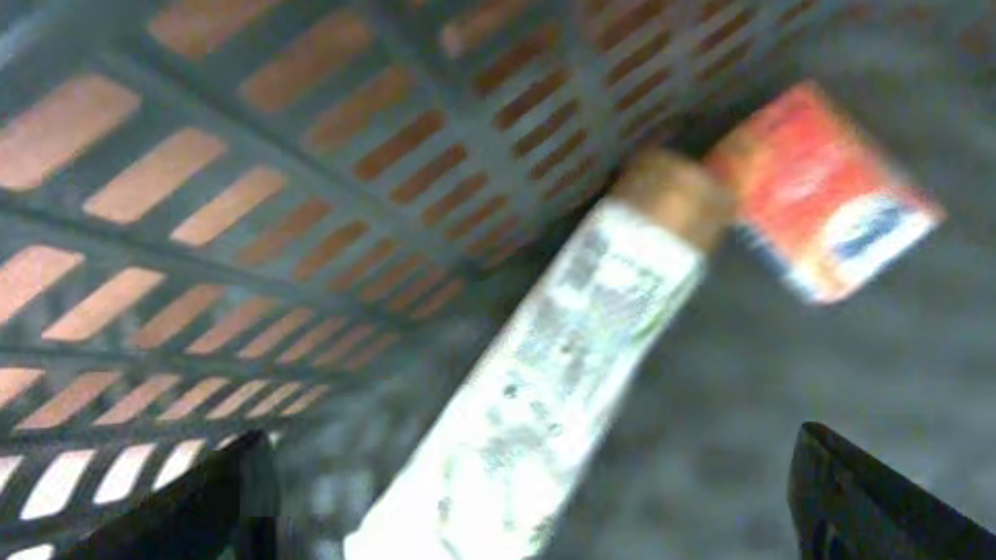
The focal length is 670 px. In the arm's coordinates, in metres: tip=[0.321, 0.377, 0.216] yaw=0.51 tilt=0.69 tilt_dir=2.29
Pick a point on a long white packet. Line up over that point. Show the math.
Long white packet: pixel (538, 383)
Going straight down, the gripper lands at: (608, 411)
Gap right in the picture ≈ -0.027 m
Gap up in the picture ≈ 0.009 m
Picture right, in the arm's axes = (cos(yaw), sin(yaw)) = (cos(0.51), sin(0.51)) = (0.873, 0.488)
Picture up, in the arm's axes = (-sin(yaw), cos(yaw)) = (-0.488, 0.873)
Move = gap right · picture right + gap up · picture up = -0.027 · (0.873, 0.488) + 0.009 · (-0.488, 0.873) = (-0.028, -0.005) m
Goal = tip + move = (0.321, 0.377) + (-0.028, -0.005) = (0.293, 0.372) m
Length of the move = √((-0.028)² + (-0.005)²) = 0.028 m
Lined up before the move (within 0.02 m)? 0.028 ≥ 0.02, so no
